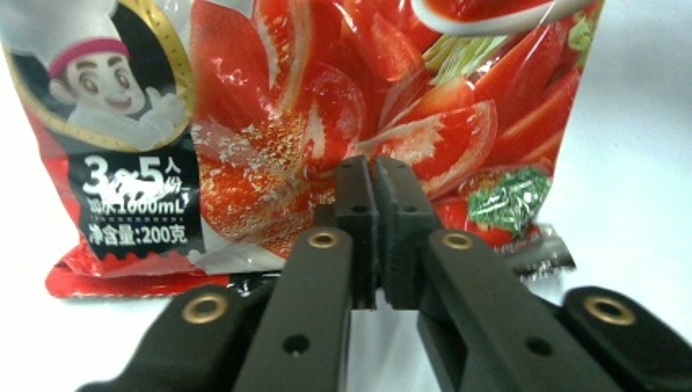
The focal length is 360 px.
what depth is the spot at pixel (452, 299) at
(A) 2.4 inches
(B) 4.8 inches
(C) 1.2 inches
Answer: A
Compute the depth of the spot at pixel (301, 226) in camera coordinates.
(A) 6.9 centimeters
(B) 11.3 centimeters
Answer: B
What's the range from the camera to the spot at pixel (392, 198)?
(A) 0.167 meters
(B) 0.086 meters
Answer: B
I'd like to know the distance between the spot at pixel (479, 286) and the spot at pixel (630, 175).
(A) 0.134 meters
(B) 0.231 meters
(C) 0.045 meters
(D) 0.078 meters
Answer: A
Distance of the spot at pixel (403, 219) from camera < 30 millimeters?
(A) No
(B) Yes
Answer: A
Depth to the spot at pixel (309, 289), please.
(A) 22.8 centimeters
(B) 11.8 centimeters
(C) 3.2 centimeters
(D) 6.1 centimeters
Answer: D
